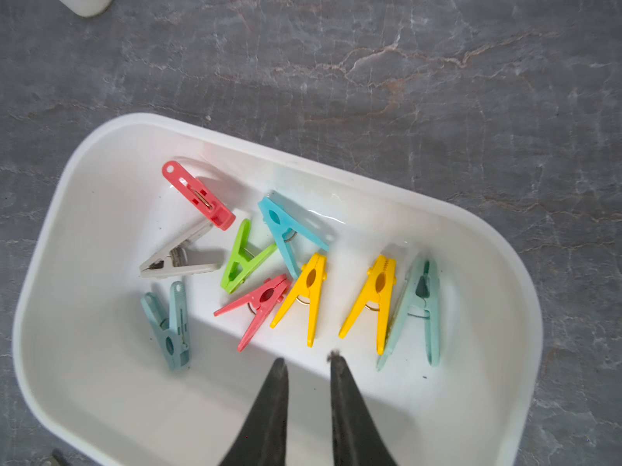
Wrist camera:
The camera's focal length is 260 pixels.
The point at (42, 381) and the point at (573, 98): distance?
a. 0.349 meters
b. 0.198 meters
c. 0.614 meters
a
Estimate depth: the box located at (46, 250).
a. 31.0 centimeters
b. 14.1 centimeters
b
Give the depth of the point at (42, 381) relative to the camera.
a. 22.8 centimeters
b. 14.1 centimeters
b
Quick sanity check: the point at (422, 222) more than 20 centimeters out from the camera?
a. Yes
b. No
b
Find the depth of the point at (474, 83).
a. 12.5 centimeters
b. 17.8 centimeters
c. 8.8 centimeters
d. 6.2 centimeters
b
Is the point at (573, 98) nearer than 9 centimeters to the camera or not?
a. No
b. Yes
a
